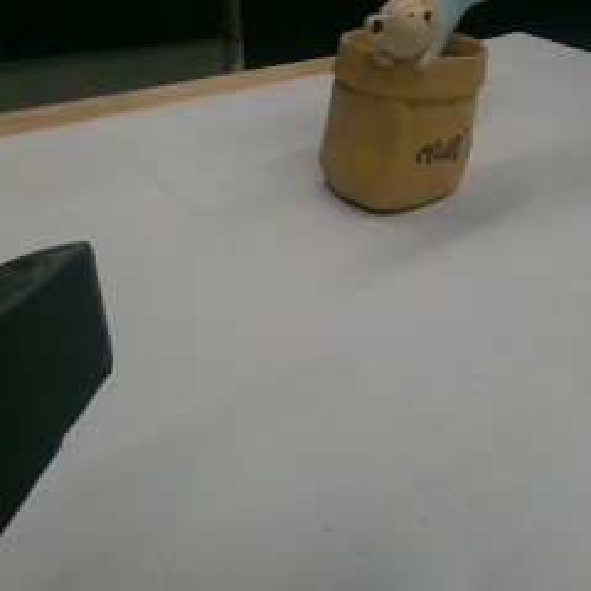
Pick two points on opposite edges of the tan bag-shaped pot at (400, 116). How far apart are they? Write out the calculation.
Physical size ≈ 7.4 cm
Opposite edges: (385, 213), (410, 63)
Size in the image = √((410 - 385)² + (213 - 63)²) = 152 px
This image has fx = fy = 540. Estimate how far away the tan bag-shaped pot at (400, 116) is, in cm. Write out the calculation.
Distance = focal length · physical size / size in the image = 540 · 7.4 / 152 = 26.3 cm
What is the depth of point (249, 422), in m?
0.17
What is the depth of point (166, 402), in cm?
17.8
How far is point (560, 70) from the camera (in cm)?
53.5
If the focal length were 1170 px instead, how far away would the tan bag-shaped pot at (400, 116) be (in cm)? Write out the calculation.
Distance = focal length · physical size / size in the image = 1170 · 7.4 / 152 = 57.0 cm
